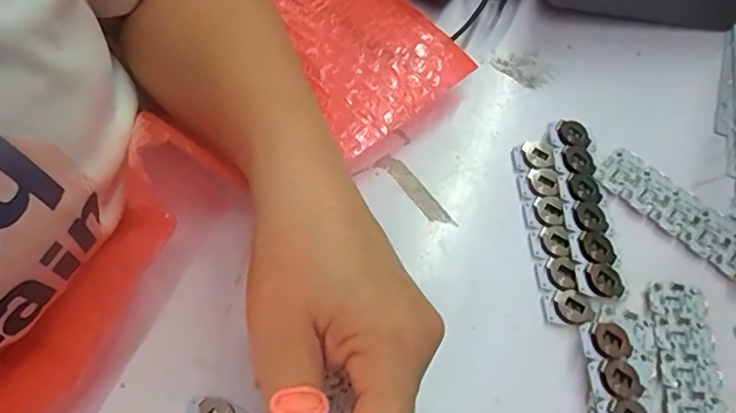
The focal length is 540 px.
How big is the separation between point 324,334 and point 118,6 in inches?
8.31

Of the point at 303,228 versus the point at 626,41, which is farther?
the point at 626,41

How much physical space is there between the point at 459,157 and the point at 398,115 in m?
0.05

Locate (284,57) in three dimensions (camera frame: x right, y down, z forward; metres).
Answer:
(-0.043, -0.075, 0.274)

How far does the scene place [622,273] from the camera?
0.30 metres

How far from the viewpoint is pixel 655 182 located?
12.90 inches

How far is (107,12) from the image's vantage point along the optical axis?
0.917ft

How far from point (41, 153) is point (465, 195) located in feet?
0.72

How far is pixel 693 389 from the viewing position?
0.915ft

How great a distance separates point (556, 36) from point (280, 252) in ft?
0.88

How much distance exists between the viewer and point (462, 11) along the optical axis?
1.274ft

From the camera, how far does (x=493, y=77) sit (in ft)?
1.19

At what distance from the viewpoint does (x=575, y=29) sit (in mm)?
377

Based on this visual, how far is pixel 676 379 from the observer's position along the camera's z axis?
0.919 ft

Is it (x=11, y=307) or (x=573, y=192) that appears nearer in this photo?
(x=11, y=307)

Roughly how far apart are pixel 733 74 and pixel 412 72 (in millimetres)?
211

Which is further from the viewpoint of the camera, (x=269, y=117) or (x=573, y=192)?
(x=573, y=192)

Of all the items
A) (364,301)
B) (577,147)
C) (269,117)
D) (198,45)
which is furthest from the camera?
(577,147)

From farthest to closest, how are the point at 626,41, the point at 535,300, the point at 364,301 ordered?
1. the point at 626,41
2. the point at 535,300
3. the point at 364,301

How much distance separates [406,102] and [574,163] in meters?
0.10

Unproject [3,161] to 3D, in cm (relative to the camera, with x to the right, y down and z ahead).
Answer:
(-13.0, -1.6, 18.2)

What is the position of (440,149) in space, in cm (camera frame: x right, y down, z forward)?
(4.3, -3.5, 33.6)

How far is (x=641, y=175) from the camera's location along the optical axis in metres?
0.33
